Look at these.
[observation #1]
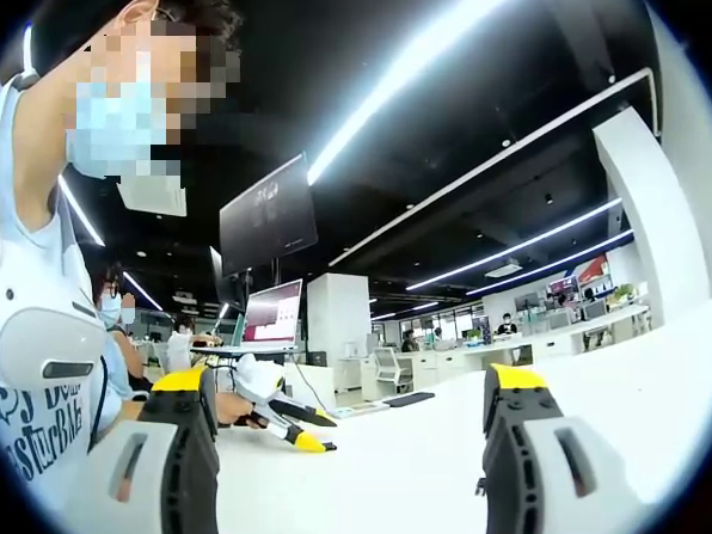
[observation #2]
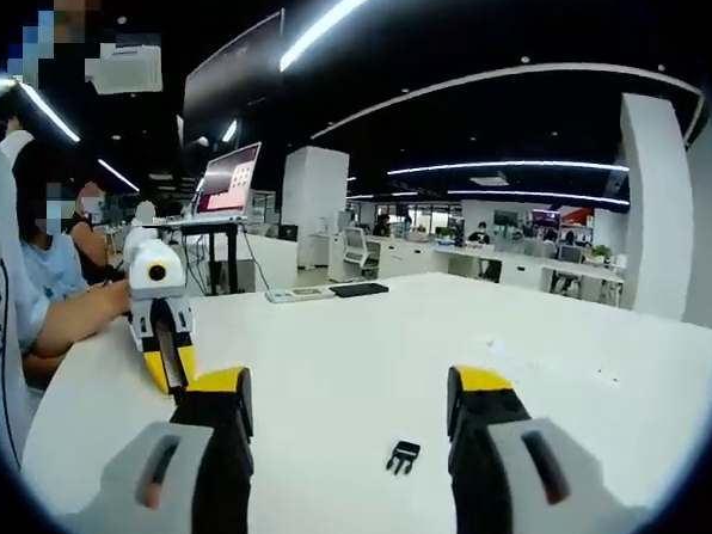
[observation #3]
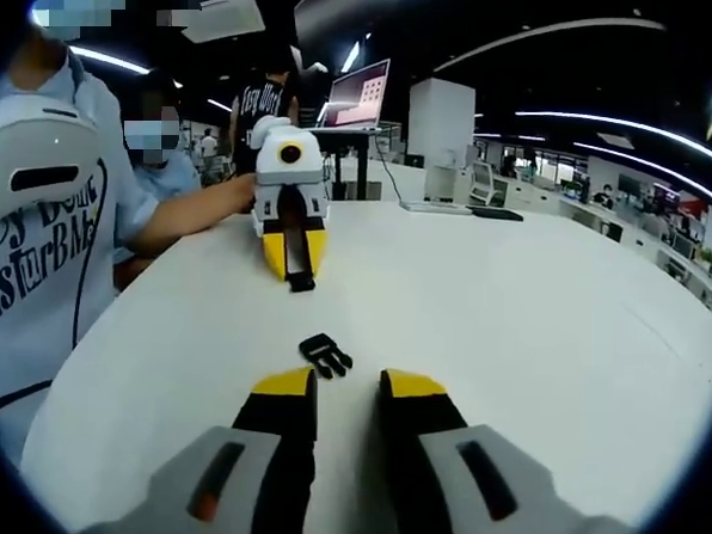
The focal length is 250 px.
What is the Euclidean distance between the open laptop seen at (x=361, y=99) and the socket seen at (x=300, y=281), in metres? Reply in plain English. Just about 0.71 meters.
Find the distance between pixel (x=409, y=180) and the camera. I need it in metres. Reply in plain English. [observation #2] Estimated at 4.77 meters.
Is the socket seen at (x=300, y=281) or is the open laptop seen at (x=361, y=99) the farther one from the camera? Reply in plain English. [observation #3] The open laptop is deeper.
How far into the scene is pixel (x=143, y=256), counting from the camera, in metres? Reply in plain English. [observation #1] That's 3.82 meters.
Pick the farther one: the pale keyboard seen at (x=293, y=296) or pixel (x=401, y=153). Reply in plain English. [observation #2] Pixel (x=401, y=153) sits farther back.
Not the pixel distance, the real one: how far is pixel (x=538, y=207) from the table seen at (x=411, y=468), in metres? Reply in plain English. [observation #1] About 4.44 meters, straight-line.
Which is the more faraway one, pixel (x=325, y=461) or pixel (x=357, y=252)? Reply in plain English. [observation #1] Pixel (x=357, y=252) is the farther one.
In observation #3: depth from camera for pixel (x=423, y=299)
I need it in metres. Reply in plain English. It's about 0.20 meters away.
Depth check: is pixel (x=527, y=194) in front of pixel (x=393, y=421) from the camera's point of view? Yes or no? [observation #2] No
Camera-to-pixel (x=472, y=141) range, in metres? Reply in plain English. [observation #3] Pixel (x=472, y=141) sits about 3.97 meters away.
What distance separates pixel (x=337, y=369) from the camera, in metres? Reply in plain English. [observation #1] Roughly 4.25 meters from the viewpoint.
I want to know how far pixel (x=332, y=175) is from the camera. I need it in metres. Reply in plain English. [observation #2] Depth: 4.70 meters.
